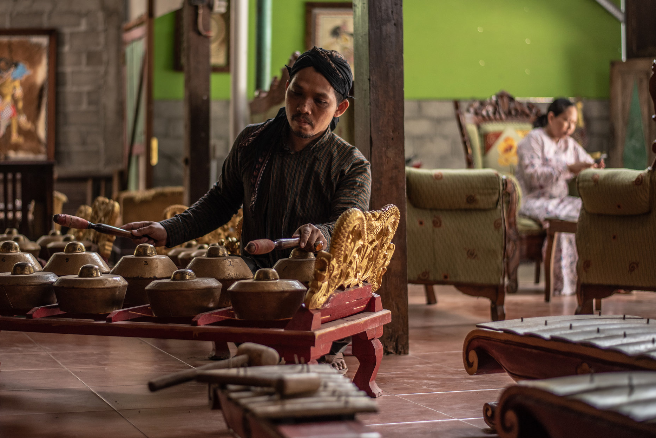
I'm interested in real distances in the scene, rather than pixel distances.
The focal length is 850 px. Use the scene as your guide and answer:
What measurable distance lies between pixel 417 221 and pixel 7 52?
21.1 ft

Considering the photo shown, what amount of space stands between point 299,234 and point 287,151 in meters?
0.58

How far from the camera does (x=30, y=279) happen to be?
2.63 meters

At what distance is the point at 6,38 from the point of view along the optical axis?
9.35m

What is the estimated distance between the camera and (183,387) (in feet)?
10.0

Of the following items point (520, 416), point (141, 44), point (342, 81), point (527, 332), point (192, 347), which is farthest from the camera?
point (141, 44)

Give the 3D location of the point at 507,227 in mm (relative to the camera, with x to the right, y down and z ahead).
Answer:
(1004, 48, 4842)

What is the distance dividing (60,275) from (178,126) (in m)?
6.10

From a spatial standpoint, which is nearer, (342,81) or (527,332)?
(527,332)

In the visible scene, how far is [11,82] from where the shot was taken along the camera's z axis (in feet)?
30.6

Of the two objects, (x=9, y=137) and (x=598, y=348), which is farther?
(x=9, y=137)

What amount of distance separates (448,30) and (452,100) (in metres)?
0.88

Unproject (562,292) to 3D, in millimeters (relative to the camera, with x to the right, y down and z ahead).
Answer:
(1669, 521, 6182)

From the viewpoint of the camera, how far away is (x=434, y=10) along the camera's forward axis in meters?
9.66

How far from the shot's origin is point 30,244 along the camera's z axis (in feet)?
12.8

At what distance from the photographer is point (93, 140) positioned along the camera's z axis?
9642 millimetres

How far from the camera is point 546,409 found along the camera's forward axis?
1872 mm

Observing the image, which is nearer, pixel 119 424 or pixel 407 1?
pixel 119 424

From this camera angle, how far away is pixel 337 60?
9.84 ft

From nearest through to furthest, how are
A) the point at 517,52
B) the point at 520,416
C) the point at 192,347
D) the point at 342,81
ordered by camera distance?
the point at 520,416, the point at 342,81, the point at 192,347, the point at 517,52

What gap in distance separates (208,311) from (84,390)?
0.73 meters

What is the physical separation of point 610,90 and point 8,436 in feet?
28.5

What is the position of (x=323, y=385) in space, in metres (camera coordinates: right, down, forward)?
(-0.01, 0.35, 1.83)
